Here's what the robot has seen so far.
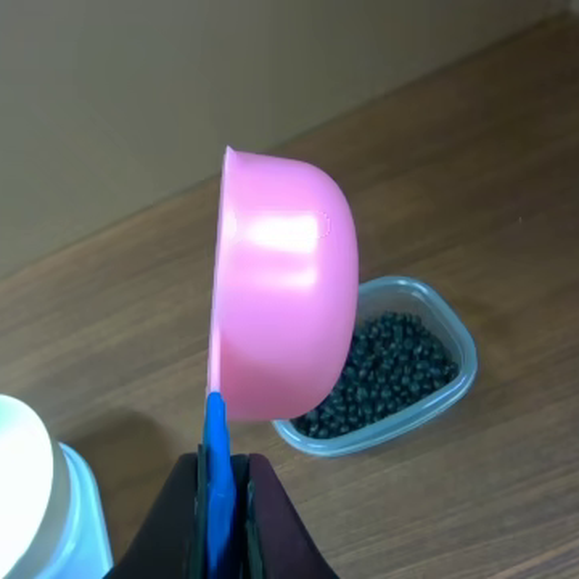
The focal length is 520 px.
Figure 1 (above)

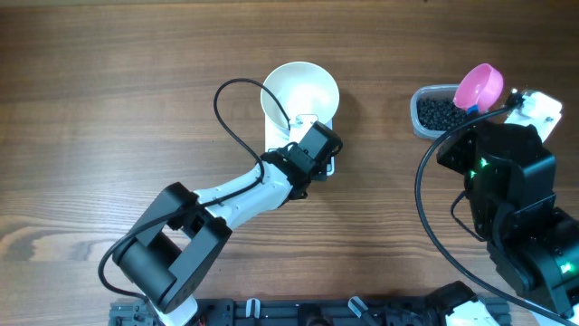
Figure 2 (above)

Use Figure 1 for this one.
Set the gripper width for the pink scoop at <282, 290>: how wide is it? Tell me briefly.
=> 31mm or so.
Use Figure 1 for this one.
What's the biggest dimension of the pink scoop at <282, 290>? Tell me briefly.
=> Best guess, 59mm.
